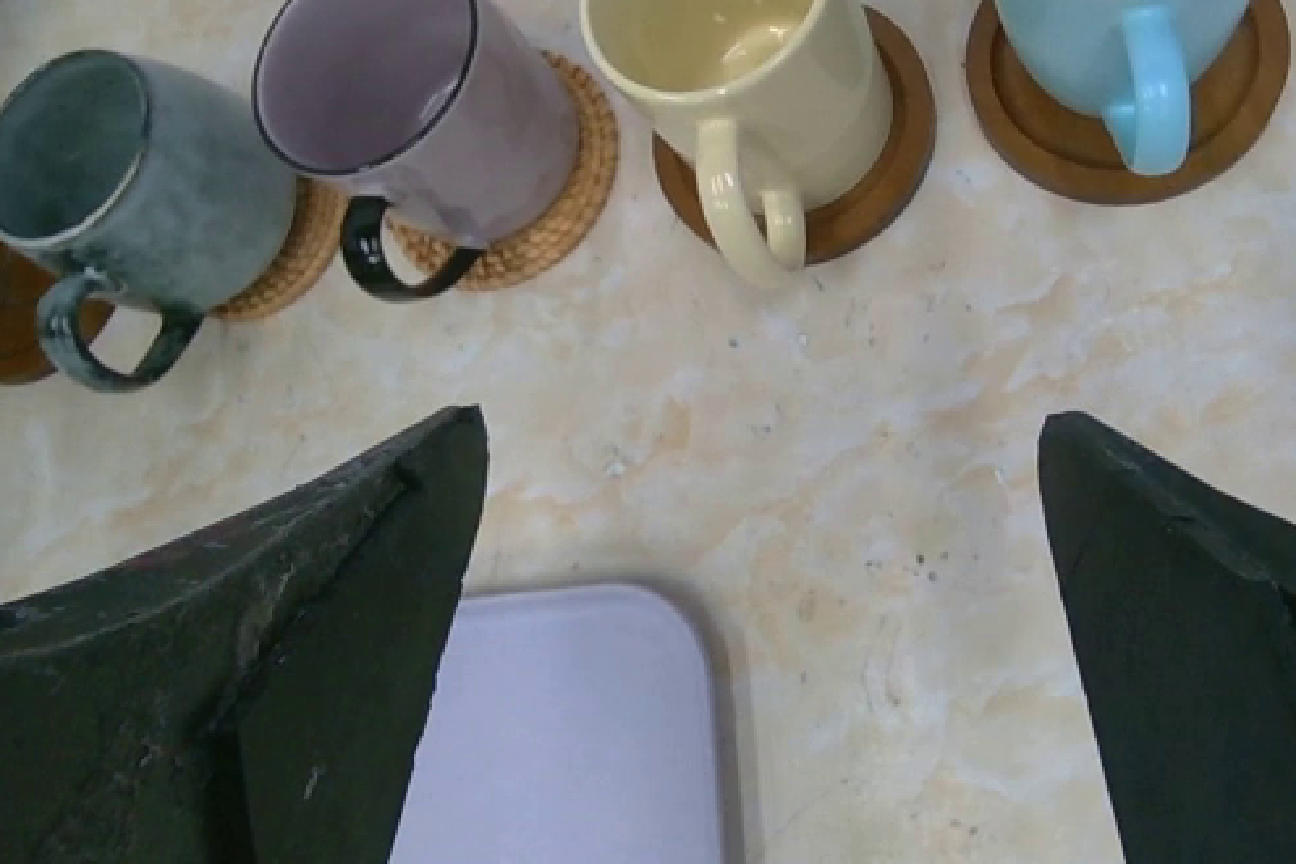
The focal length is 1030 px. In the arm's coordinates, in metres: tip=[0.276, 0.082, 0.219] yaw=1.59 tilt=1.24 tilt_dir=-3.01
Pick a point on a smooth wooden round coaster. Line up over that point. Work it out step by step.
Smooth wooden round coaster: pixel (1059, 147)
Going straight down, the gripper lands at: (949, 557)
Offset right in the image ≈ 0.047 m
Offset up in the image ≈ 0.136 m
Image right, in the arm's axes = (cos(yaw), sin(yaw)) = (cos(1.59), sin(1.59)) = (-0.019, 1.000)
Image up, in the arm's axes = (-sin(yaw), cos(yaw)) = (-1.000, -0.019)
Move = offset right × image right + offset up × image up = 0.047 × (-0.019, 1.000) + 0.136 × (-1.000, -0.019) = (-0.137, 0.044) m
Goal = tip + move = (0.276, 0.082) + (-0.137, 0.044) = (0.139, 0.126) m
Length of the move = √((-0.137)² + 0.044²) = 0.144 m
Lined up already (within 0.02 m)? 0.144 ≥ 0.02, so no
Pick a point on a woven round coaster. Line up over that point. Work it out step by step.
Woven round coaster: pixel (517, 257)
Going straight down, the gripper lands at: (949, 557)
Offset right in the image ≈ -0.165 m
Offset up in the image ≈ 0.118 m
Image right, in the arm's axes = (cos(yaw), sin(yaw)) = (cos(1.59), sin(1.59)) = (-0.019, 1.000)
Image up, in the arm's axes = (-sin(yaw), cos(yaw)) = (-1.000, -0.019)
Move = offset right × image right + offset up × image up = -0.165 × (-0.019, 1.000) + 0.118 × (-1.000, -0.019) = (-0.115, -0.167) m
Goal = tip + move = (0.276, 0.082) + (-0.115, -0.167) = (0.161, -0.085) m
Length of the move = √((-0.115)² + (-0.167)²) = 0.203 m
Lined up already (within 0.02 m)? 0.203 ≥ 0.02, so no
